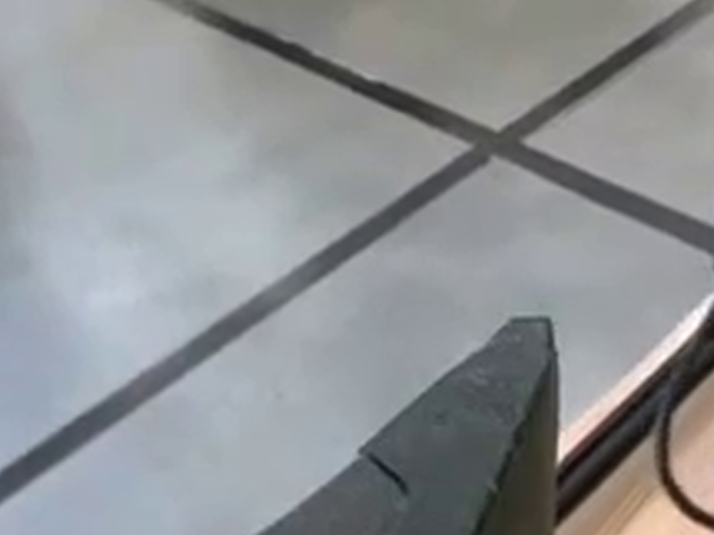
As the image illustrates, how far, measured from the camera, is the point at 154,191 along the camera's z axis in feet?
8.859

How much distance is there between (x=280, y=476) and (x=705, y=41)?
1590 millimetres

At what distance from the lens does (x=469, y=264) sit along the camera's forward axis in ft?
7.241

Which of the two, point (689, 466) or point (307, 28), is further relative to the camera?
point (307, 28)

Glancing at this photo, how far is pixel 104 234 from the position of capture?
258.9 cm

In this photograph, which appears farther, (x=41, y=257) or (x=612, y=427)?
(x=41, y=257)

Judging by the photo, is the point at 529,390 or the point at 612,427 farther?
the point at 612,427

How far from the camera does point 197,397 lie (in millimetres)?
2096

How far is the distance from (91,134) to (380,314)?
46.47 inches

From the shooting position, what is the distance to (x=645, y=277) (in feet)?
6.678

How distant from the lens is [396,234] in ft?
7.706

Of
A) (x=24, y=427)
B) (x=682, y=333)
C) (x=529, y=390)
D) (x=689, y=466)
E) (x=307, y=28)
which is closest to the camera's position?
(x=529, y=390)

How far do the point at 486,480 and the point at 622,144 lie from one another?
2430 millimetres

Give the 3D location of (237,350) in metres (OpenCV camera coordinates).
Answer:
(-0.217, 0.156, 2.170)

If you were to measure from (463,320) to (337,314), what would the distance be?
0.263 metres

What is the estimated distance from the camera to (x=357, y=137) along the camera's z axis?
2678 millimetres

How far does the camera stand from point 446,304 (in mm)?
2133

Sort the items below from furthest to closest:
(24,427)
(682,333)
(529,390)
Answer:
(24,427) → (682,333) → (529,390)

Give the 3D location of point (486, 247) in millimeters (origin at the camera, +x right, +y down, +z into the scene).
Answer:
(272, -42, 2231)

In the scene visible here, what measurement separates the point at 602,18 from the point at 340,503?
298.0 cm

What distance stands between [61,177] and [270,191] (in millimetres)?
577

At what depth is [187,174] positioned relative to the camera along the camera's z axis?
2.722 metres

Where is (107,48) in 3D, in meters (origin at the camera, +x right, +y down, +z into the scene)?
(-0.727, -0.662, 3.382)
